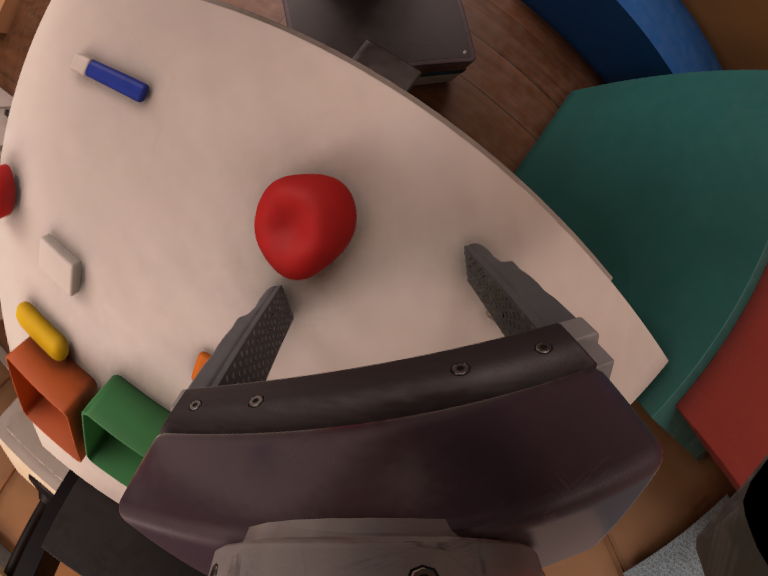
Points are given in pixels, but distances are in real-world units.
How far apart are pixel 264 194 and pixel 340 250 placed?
0.148ft

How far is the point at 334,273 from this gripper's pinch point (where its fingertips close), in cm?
2.5

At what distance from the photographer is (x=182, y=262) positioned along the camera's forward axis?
17.8 cm

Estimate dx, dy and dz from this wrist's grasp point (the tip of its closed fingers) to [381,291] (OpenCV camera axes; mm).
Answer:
(4, 5, 7)

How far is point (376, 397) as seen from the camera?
0.07 m

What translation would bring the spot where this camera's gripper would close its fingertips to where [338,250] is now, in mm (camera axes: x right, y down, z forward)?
(-16, -15, -39)

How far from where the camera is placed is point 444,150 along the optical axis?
0.16m

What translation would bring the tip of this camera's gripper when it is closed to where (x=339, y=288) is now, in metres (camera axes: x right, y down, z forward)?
(-0.022, 0.003, 0.005)

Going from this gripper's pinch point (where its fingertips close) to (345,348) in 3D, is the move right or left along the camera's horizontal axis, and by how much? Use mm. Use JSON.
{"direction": "left", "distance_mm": 21}

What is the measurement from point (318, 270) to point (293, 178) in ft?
0.15

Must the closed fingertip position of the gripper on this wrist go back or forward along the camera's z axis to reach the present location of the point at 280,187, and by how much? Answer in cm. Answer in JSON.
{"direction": "back", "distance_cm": 6.0}

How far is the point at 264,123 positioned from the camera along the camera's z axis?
0.486 feet

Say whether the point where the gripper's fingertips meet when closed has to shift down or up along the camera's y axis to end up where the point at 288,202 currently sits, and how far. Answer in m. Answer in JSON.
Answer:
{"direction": "up", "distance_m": 0.034}

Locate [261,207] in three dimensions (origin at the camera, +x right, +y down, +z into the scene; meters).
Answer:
(-0.055, -0.036, 0.130)

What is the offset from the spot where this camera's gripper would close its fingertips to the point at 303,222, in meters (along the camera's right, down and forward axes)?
(-0.030, -0.026, -0.054)

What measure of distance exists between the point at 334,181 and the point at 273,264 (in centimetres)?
4.8

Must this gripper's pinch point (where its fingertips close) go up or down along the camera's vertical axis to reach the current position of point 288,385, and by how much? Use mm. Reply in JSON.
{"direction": "down", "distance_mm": 28}

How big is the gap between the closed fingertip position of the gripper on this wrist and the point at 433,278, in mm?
36

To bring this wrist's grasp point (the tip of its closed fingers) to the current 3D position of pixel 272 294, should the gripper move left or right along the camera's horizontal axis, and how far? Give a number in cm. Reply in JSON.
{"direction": "left", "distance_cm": 5.8}

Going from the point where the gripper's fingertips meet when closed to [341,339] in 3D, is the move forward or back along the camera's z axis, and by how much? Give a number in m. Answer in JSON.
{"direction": "forward", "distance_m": 0.020}
